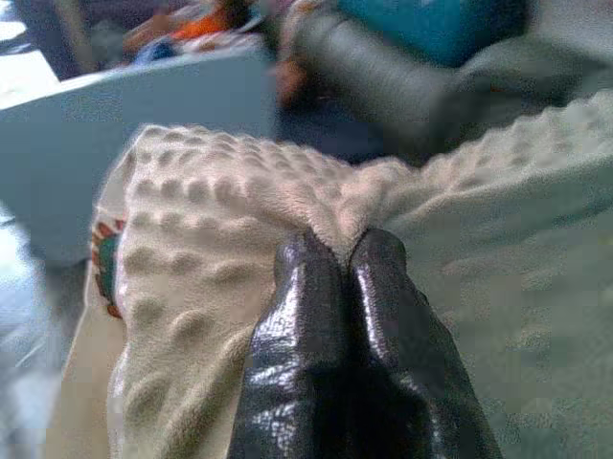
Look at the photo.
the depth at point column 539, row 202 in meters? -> roughly 0.123 m
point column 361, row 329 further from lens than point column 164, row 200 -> no
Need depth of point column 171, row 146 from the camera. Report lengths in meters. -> roughly 0.177 m
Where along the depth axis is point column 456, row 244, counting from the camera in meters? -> roughly 0.117 m
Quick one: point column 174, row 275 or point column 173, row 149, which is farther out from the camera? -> point column 173, row 149
